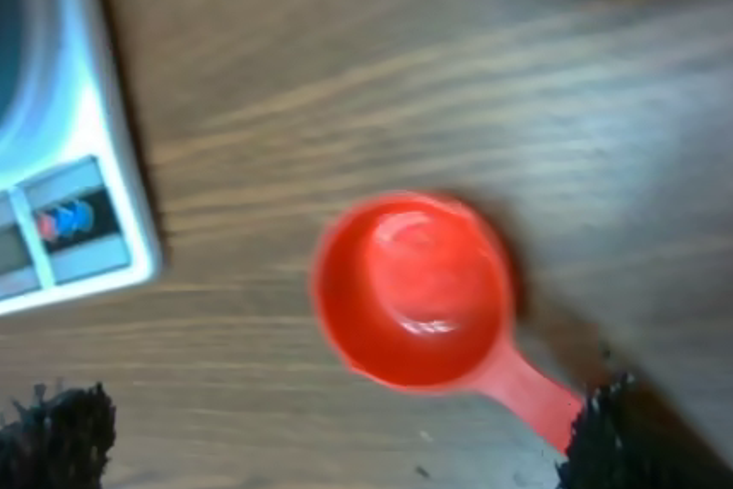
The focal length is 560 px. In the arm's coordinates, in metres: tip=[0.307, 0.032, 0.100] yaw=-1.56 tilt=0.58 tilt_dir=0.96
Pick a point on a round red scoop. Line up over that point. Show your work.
Round red scoop: at (414, 298)
Where the gripper would land: (481, 304)
Error right in the image ≈ -0.024 m
Error up in the image ≈ -0.002 m
Image right, in the arm's axes = (cos(yaw), sin(yaw)) = (cos(-1.56), sin(-1.56)) = (0.011, -1.000)
Image up, in the arm's axes = (-sin(yaw), cos(yaw)) = (1.000, 0.011)
Move = error right · image right + error up · image up = -0.024 · (0.011, -1.000) + (-0.002) · (1.000, 0.011) = (-0.002, 0.024) m
Goal = tip + move = (0.307, 0.032) + (-0.002, 0.024) = (0.305, 0.056) m
Distance to move = √((-0.002)² + 0.024²) = 0.024 m
Lined up already (within 0.02 m)? 0.024 ≥ 0.02, so no
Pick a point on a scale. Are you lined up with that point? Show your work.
Scale: at (46, 221)
Where the gripper would land: (481, 304)
Error right in the image ≈ -0.222 m
Error up in the image ≈ 0.012 m
Image right, in the arm's axes = (cos(yaw), sin(yaw)) = (cos(-1.56), sin(-1.56)) = (0.011, -1.000)
Image up, in the arm's axes = (-sin(yaw), cos(yaw)) = (1.000, 0.011)
Move = error right · image right + error up · image up = -0.222 · (0.011, -1.000) + 0.012 · (1.000, 0.011) = (0.010, 0.222) m
Goal = tip + move = (0.307, 0.032) + (0.010, 0.222) = (0.317, 0.254) m
Distance to move = √(0.010² + 0.222²) = 0.222 m
Lined up (within 0.02 m)? 0.222 ≥ 0.02, so no
